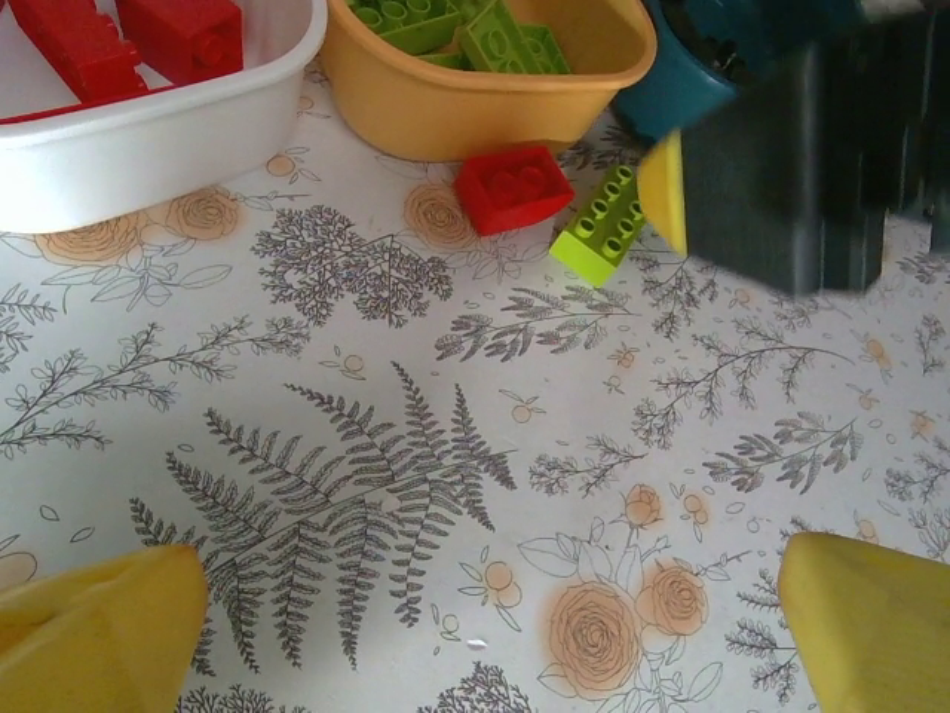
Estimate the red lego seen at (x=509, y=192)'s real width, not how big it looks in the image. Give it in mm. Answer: About 35 millimetres.
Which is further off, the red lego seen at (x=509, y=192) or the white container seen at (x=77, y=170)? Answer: The red lego.
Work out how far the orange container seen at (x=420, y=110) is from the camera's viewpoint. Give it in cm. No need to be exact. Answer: About 25 centimetres.
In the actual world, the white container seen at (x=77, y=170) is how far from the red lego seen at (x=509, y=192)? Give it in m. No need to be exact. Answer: About 0.17 metres.
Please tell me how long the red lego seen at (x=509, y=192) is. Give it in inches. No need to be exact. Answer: About 2 inches.
